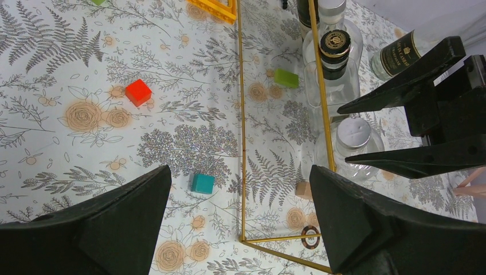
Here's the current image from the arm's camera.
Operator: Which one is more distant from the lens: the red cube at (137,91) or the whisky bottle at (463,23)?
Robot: The whisky bottle is further.
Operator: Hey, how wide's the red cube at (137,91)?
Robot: Maybe 3.1 cm.
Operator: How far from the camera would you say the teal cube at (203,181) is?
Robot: 35.1 cm.
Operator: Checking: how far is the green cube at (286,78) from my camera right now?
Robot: 48.9 cm from the camera.
